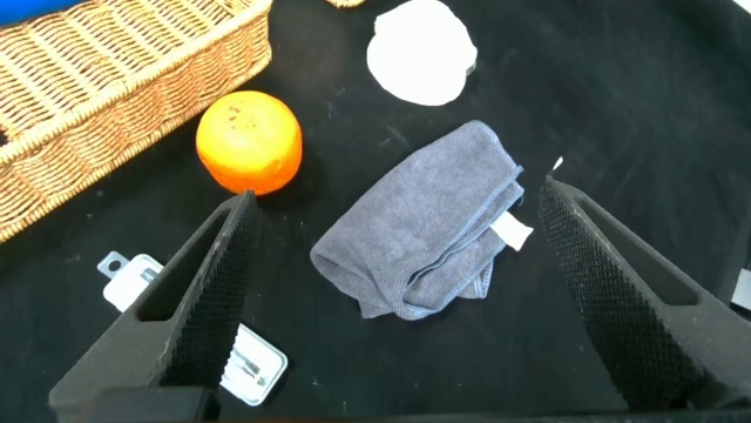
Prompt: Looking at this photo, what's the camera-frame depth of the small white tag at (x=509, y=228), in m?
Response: Its depth is about 0.307 m.

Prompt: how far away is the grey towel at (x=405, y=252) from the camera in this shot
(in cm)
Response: Depth: 26.8 cm.

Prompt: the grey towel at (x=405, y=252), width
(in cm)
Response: Close to 11.8 cm.

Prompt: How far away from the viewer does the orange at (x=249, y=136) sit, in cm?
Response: About 23.8 cm from the camera.

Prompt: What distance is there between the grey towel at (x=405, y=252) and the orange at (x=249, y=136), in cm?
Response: Looks like 12.9 cm.

